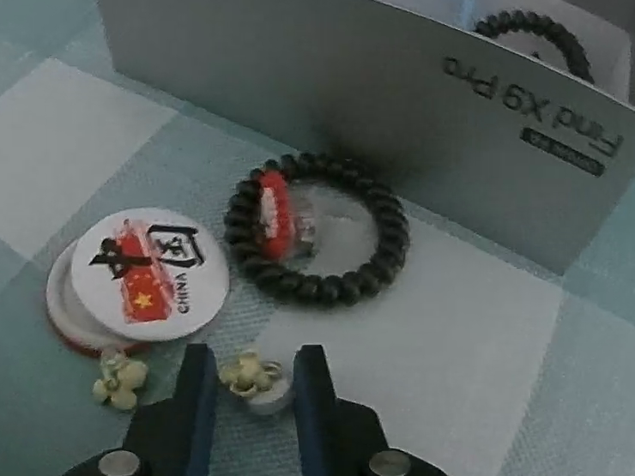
Does the round badge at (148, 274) appear somewhere other than right of the photo's centre?
yes

After flipping this image so top swaps with bottom, is the round badge on the right or left?
left

